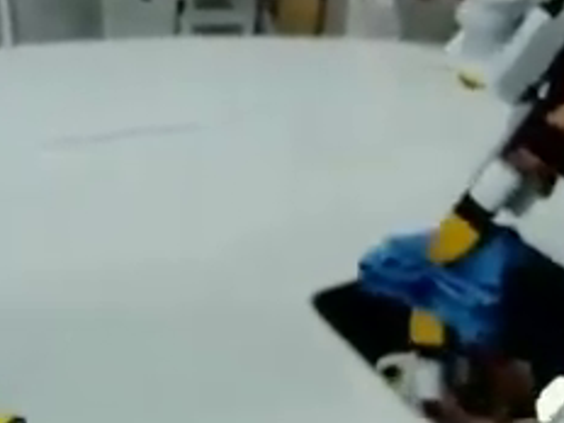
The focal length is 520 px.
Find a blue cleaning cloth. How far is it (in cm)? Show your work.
Location: (460, 292)
Opposite edges: (366, 257), (501, 291)
Size in the image = sqrt((501 - 366)^2 + (291 - 257)^2) = 139 px
Real size ≈ 9.9 cm
Distance from the camera = focal length * real size / size in the image = 520 * 9.9 / 139 = 37.0 cm
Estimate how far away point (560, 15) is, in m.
0.288
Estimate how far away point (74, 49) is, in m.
1.013
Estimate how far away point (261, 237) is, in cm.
42.0
